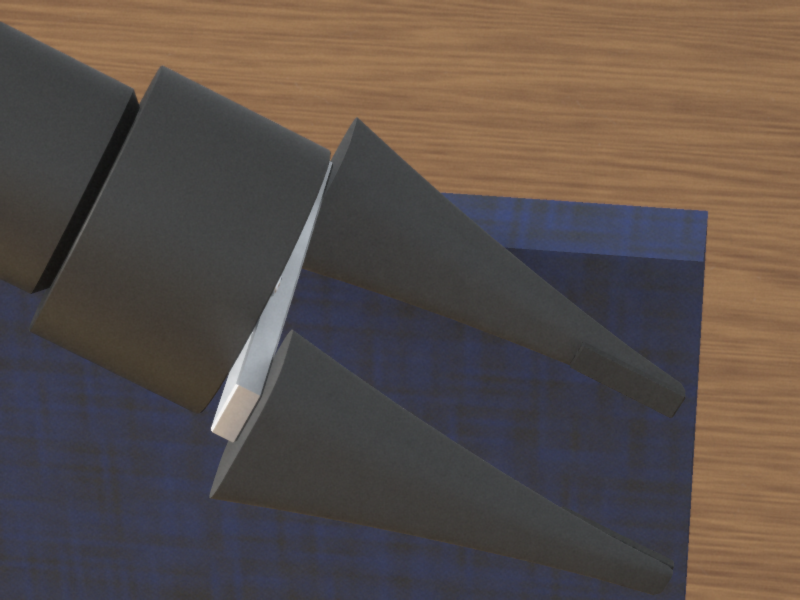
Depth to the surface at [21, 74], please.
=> 670 mm
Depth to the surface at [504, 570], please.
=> 831 mm
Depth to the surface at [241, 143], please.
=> 674 mm
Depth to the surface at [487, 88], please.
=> 2503 mm
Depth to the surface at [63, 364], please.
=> 805 mm
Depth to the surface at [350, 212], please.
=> 730 mm
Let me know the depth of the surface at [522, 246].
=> 762 mm
